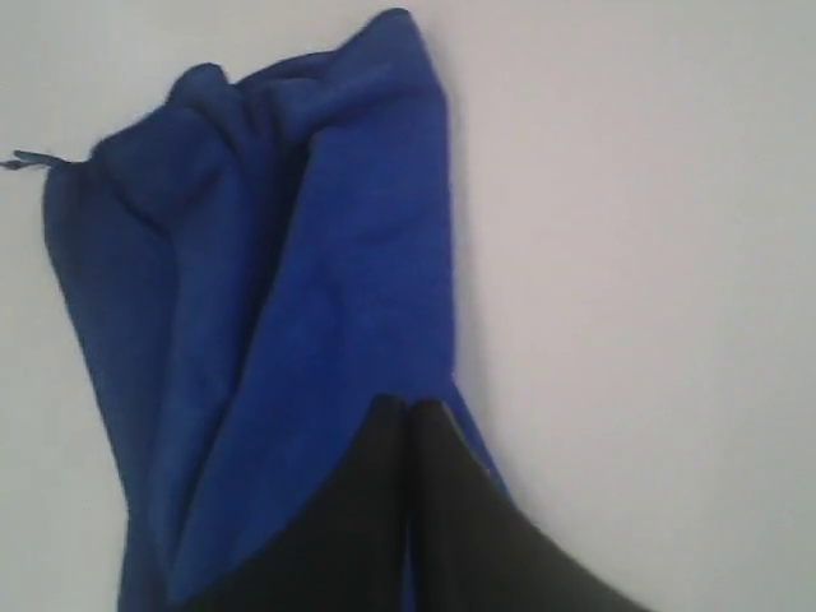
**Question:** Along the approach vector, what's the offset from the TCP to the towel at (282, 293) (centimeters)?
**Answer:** 16.1

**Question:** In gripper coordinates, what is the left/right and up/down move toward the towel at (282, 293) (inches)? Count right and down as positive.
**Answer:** (-2.1, 1.3)

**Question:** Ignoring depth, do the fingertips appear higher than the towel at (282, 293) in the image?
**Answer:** no

